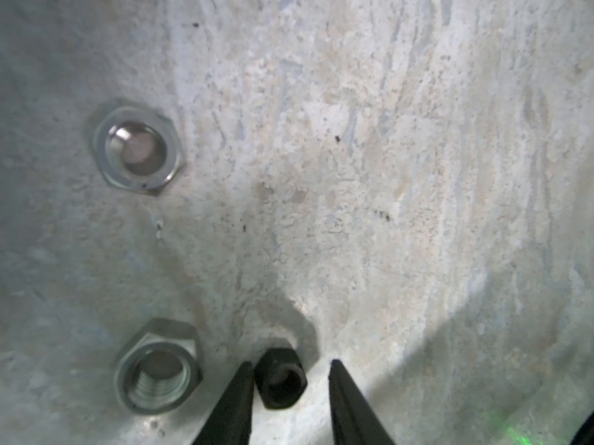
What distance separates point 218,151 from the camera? Approximately 8.5 centimeters.
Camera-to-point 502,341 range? Approximately 14.4 centimeters.
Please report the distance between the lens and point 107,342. Approximately 7.9 centimeters.
